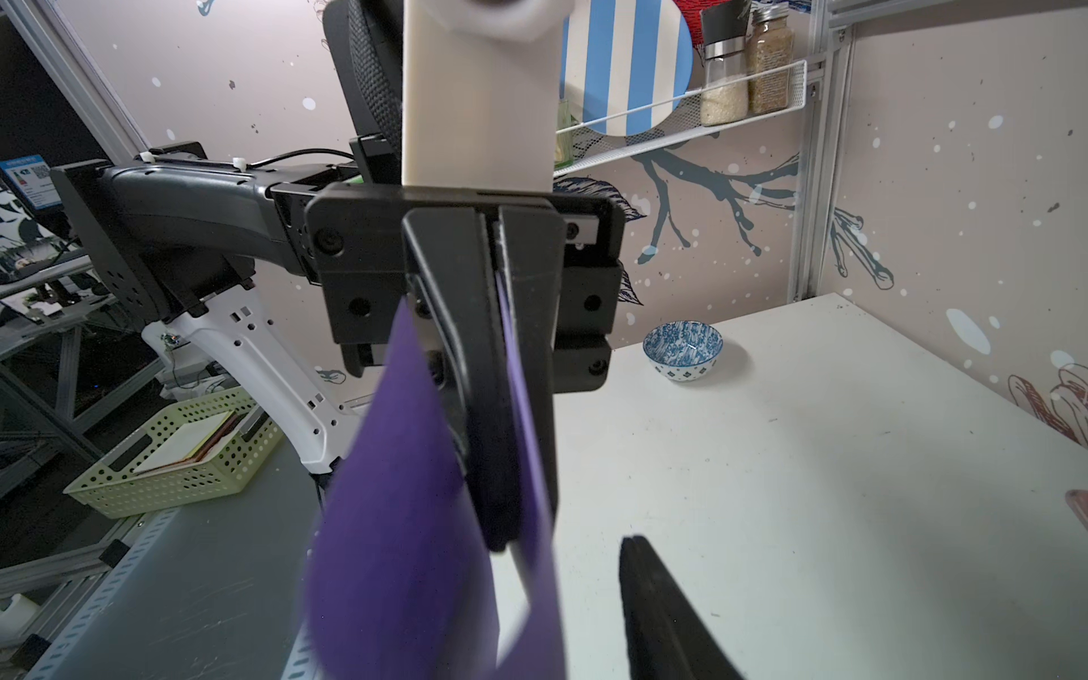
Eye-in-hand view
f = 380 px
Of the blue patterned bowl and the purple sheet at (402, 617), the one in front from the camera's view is the purple sheet.
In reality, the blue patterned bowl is 11.6 cm wide.
